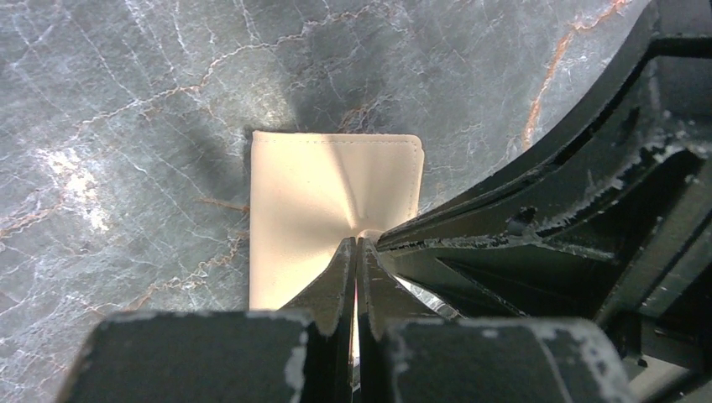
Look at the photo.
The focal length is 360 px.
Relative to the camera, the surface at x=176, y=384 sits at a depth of three centimetres.
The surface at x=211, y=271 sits fifteen centimetres from the camera.
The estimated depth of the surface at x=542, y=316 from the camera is eleven centimetres.
